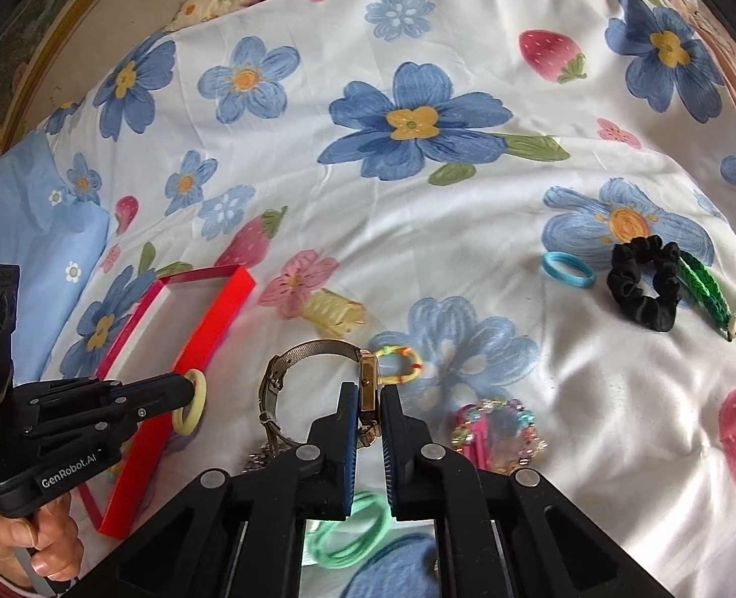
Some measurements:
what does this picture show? a black gripper is holding a watch with a metal mesh band over a floral sheet scattered with hair ties, bracelets and other small accessories.
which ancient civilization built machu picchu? the inca built machu picchu in the 15th century.
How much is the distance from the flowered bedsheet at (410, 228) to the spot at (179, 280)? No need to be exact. 31cm
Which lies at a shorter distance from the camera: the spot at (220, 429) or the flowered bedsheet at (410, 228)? The spot at (220, 429)
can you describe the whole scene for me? small accessories like a black scrunchie, a beaded bracelet and some colorful bands are spread over a white sheet printed with blue flowers and strawberries. one black gripper holds a watch in the middle, while another on the left, held by a hand, has a pale yellow ring on its tip. there's also an open red-sided box on the left.
